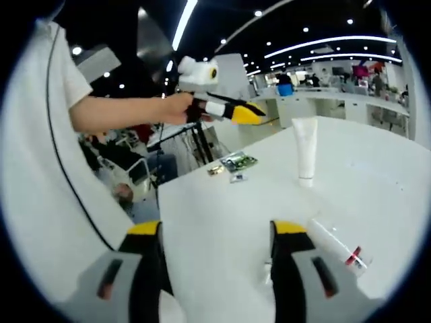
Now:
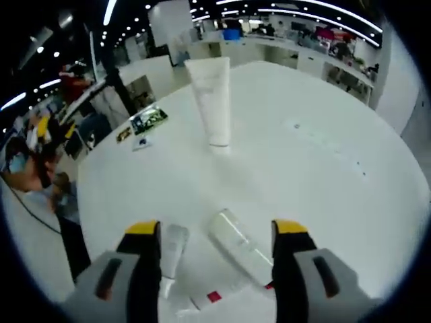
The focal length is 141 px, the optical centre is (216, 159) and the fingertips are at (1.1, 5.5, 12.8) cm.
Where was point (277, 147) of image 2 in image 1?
[344, 178]
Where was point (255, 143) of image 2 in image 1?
[328, 177]
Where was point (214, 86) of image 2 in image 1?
[309, 135]
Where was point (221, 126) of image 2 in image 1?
[311, 164]
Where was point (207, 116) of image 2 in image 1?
[303, 156]
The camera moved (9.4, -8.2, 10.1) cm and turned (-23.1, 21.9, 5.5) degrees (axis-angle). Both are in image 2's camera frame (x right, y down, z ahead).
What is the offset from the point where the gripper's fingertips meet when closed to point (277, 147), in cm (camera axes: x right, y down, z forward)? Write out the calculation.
Same point in image 1: (344, 178)
Lens distortion: too large to triangulate
Depth by eye ≈ 27.9 cm
Right of the camera ≈ 13.0 cm
Down from the camera ≈ -2.7 cm
From the fingertips = (right, down, depth) - fingertips = (13.0, -2.7, 27.9) - (1.1, 5.5, 12.8) = (11.9, -8.2, 15.1) cm
Between the fingers? no
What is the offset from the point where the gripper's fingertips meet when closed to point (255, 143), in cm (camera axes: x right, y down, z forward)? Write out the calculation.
Same point in image 1: (328, 177)
Lens distortion: too large to triangulate
Depth by eye ≈ 29.2 cm
Right of the camera ≈ 8.3 cm
Down from the camera ≈ -3.5 cm
From the fingertips = (right, down, depth) - fingertips = (8.3, -3.5, 29.2) - (1.1, 5.5, 12.8) = (7.2, -9.0, 16.4) cm
Between the fingers? no
